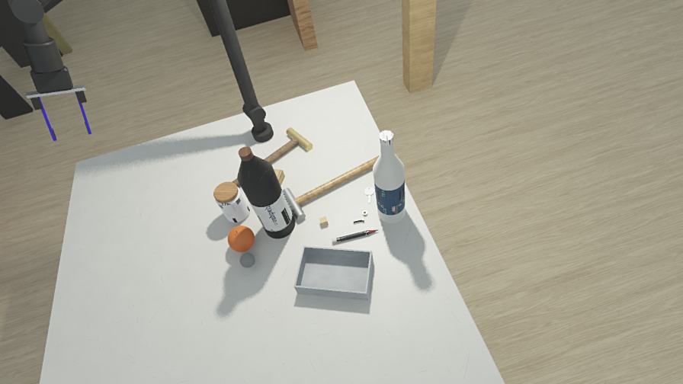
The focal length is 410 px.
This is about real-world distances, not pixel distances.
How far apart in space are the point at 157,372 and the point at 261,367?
0.251 meters

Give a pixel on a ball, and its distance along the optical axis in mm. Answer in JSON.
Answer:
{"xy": [247, 260], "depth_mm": 1060}

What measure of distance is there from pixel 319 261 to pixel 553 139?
1578 mm

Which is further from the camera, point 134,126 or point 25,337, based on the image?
point 134,126

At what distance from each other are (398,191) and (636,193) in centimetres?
143.3

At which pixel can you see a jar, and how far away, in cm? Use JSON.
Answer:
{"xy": [231, 202], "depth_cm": 110.7}

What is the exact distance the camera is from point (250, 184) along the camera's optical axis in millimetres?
940

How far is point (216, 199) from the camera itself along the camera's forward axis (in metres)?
1.099

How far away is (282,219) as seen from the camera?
107.0cm

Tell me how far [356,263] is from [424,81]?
161.6 cm

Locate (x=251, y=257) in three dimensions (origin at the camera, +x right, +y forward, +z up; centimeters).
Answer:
(-23.4, 106.7, -17.2)

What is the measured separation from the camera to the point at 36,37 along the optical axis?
85.1 centimetres

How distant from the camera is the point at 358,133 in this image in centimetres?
132.7

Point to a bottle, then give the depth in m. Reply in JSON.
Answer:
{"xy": [264, 194], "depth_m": 0.971}

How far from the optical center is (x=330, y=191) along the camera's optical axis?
120.2 cm

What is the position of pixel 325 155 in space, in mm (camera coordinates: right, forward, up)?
(-52, 1291, 117)

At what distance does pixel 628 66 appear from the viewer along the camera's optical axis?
90.70 inches

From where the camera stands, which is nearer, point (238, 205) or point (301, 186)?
point (238, 205)

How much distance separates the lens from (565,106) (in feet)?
7.188

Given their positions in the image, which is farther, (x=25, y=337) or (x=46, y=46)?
(x=25, y=337)
